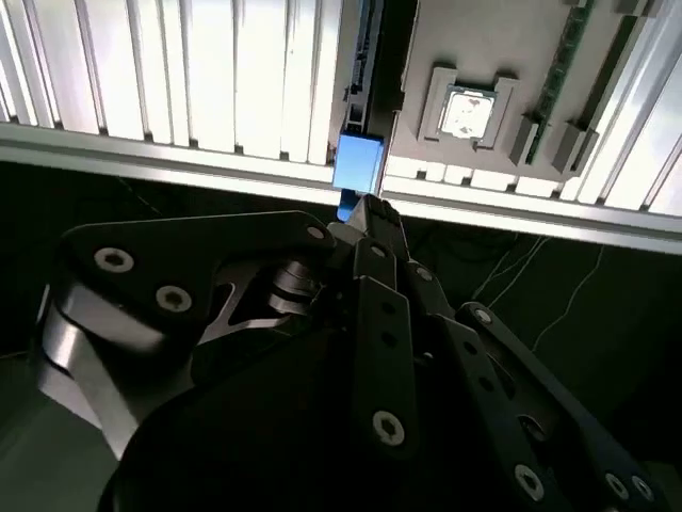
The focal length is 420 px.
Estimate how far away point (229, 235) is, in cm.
9.7
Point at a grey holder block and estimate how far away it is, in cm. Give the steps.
Position in the image: (529, 128)
Edges: (515, 164), (531, 120)
Apparent size = sqrt((531 - 515)^2 + (164 - 120)^2) = 47 px
True size ≈ 3.4 cm
Distance = focal length * true size / apparent size = 420 * 3.4 / 47 = 30.4 cm
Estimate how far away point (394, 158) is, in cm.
35.9
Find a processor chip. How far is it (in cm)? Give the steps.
Position in the image: (465, 116)
Edges: (460, 138), (472, 90)
Apparent size = sqrt((472 - 460)^2 + (138 - 90)^2) = 49 px
True size ≈ 3.5 cm
Distance = focal length * true size / apparent size = 420 * 3.5 / 49 = 30.0 cm
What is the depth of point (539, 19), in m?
0.29
